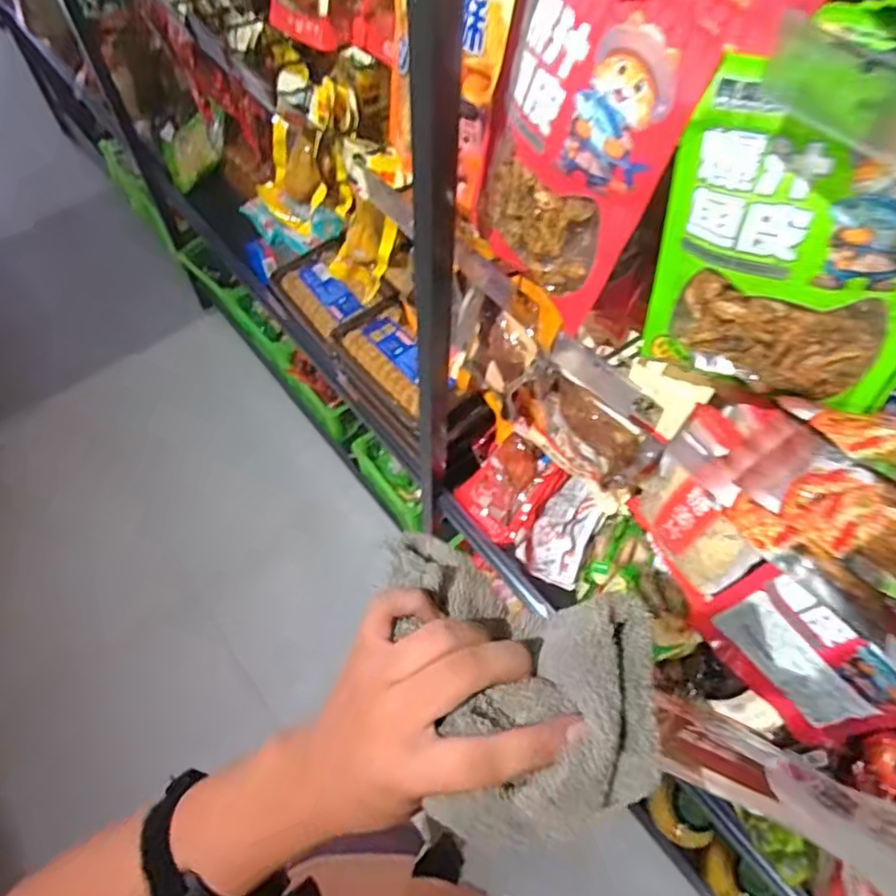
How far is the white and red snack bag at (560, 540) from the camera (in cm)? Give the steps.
Edge pixels: (592, 483), (539, 579)
Actual span: about 18.3 cm
Span in pixels = sqrt((592 - 539)^2 + (579 - 483)^2) = 110 px
Focal length: about 610 px
Depth = focal length * actual span / span in pixels = 610 * 18.3 / 110 = 101.5 cm
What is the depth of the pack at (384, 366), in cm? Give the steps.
Edge pixels: (343, 336), (418, 415)
Actual span: about 18.6 cm
Span in pixels = sqrt((418 - 343)^2 + (415 - 336)^2) = 109 px
Depth = focal length * actual span / span in pixels = 610 * 18.6 / 109 = 104.1 cm
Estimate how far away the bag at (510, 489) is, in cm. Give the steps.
Edge pixels: (544, 454), (478, 528)
Actual span: about 17.0 cm
Span in pixels = sqrt((544 - 478)^2 + (528 - 454)^2) = 99 px
Depth = focal length * actual span / span in pixels = 610 * 17.0 / 99 = 104.7 cm
